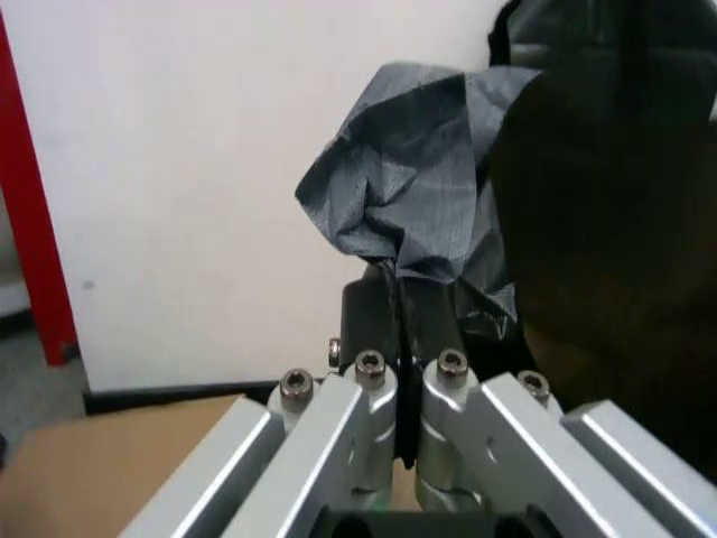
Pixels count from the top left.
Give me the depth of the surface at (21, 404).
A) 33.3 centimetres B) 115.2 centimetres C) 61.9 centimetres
C
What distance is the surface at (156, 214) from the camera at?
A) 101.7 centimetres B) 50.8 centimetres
B
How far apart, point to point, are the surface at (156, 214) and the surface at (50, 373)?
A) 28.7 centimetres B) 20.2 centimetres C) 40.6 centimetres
C
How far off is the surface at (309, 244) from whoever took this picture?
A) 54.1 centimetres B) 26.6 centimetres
A
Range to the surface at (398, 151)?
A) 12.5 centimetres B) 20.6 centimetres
A
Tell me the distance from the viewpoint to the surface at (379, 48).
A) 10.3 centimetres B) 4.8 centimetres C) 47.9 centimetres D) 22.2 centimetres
C
